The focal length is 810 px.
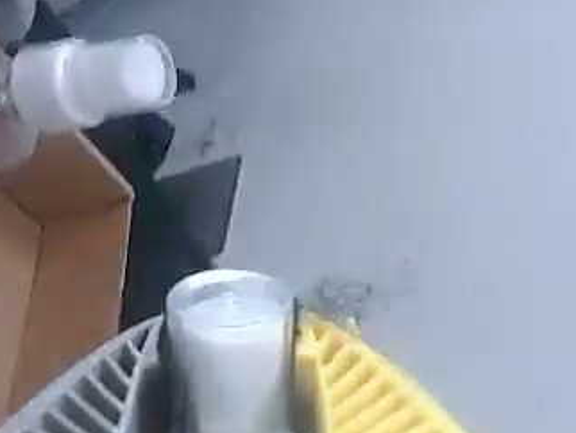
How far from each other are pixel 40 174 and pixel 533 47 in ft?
3.68

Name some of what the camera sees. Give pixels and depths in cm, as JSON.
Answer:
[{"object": "box wall", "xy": [70, 260], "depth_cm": 37.7}]

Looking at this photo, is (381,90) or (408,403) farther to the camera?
(381,90)

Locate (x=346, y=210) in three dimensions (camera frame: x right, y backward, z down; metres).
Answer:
(0.096, -1.344, -0.010)

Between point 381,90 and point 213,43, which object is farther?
point 213,43

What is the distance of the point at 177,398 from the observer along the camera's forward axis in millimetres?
123

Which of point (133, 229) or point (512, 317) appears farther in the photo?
point (512, 317)

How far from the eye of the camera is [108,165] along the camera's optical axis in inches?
14.72

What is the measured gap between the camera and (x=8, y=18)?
0.26m

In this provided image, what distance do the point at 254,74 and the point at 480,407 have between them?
0.98 metres

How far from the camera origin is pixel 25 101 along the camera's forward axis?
0.23 meters

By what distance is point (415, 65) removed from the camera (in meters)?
1.48

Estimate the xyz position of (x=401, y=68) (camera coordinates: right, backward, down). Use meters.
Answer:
(0.208, -1.495, -0.270)

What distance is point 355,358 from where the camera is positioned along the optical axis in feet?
0.39

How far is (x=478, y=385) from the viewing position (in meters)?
1.00

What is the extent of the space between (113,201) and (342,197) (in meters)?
1.00

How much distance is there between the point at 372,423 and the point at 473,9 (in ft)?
4.84

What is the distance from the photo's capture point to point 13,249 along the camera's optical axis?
0.37 meters
